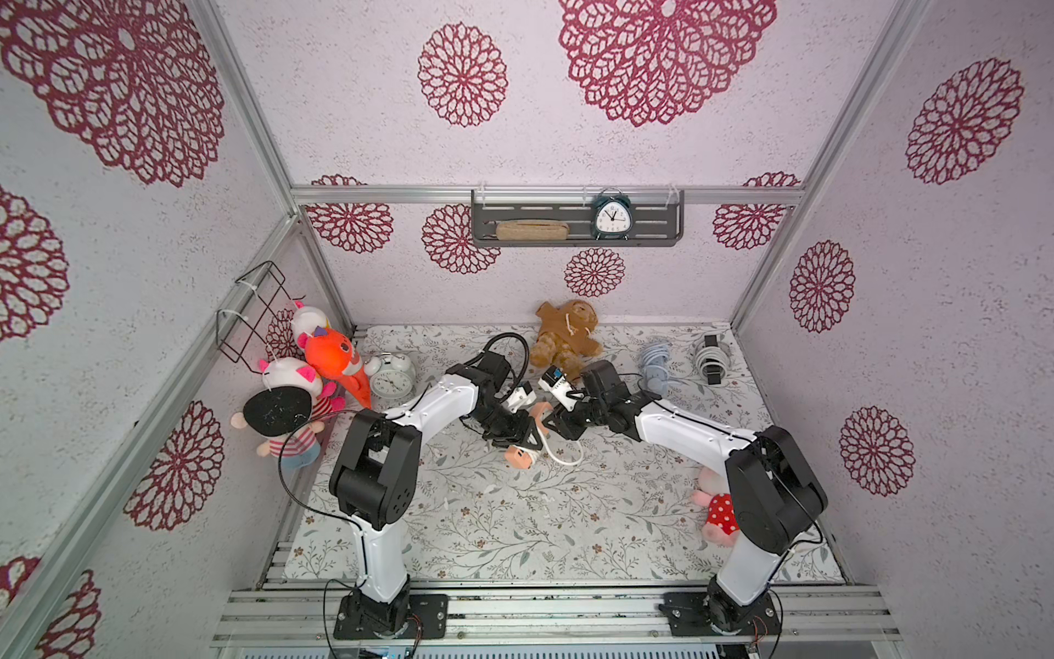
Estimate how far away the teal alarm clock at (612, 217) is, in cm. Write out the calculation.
Endpoints: (612, 195), (612, 239)
Physical size ≈ 9.6 cm
Size in pixels = 239 - 195 = 44 px
Focal length ≈ 410 px
Distance from the camera = focal length * physical size / size in pixels = 410 * 9.6 / 44 = 89.5 cm
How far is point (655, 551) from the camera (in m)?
0.832
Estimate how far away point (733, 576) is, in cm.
62.6
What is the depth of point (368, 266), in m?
1.115
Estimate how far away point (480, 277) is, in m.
1.154
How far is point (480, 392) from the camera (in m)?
0.697
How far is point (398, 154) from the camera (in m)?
0.889
